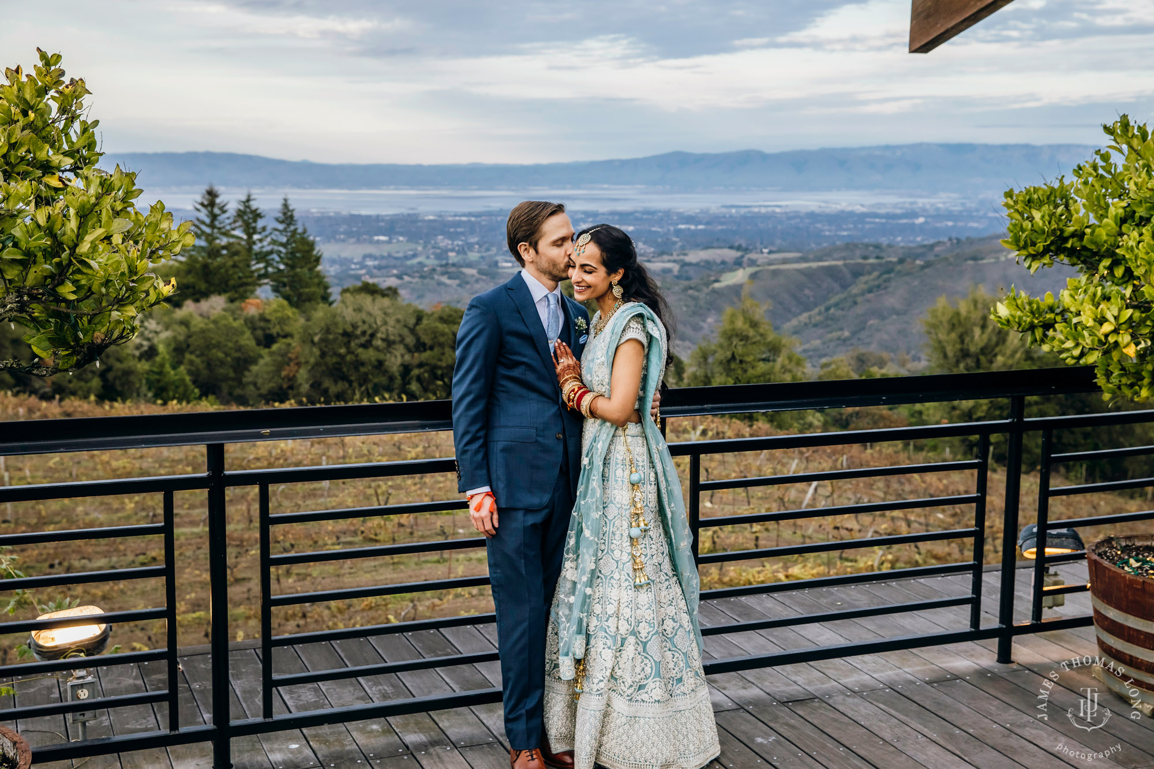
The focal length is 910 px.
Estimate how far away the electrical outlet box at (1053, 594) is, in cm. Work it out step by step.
Opposite edges: (1055, 571), (1053, 608)
True size ≈ 13.7 cm
Size in pixels = √((1055 - 1053)² + (608 - 571)²) = 37 px
Depth = focal length × true size / size in pixels = 910 × 13.7 / 37 = 336.9 cm
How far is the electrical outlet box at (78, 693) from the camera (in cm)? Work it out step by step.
Opposite edges: (83, 675), (84, 721)
True size ≈ 12.3 cm
Size in pixels = √((84 - 83)² + (721 - 675)²) = 46 px
Depth = focal length × true size / size in pixels = 910 × 12.3 / 46 = 243.3 cm
